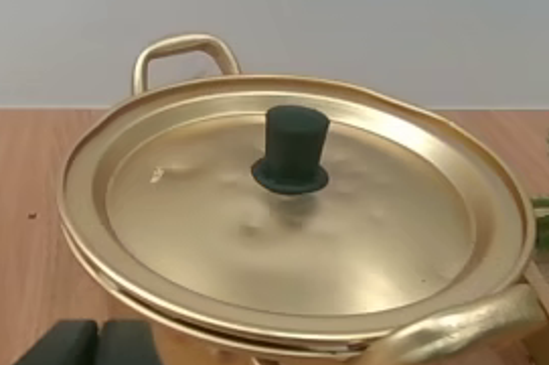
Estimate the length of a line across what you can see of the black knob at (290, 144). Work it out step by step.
Actual span ≈ 3.2 cm
Edge pixels: (288, 195), (292, 106)
Apparent span = √((292 - 288)² + (195 - 106)²) = 89 px
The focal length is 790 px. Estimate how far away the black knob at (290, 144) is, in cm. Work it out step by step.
Depth = focal length · actual span / apparent span = 790 · 3.2 / 89 = 28.4 cm
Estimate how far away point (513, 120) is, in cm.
49.6
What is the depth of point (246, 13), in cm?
46.7
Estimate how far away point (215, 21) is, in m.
0.468
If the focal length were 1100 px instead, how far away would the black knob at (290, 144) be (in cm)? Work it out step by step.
Depth = focal length · actual span / apparent span = 1100 · 3.2 / 89 = 39.6 cm
